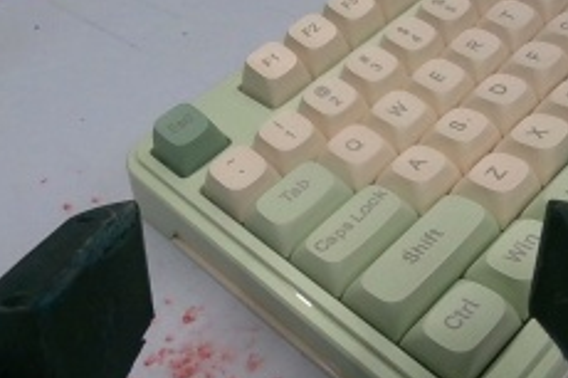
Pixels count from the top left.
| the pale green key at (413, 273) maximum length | 4cm. |
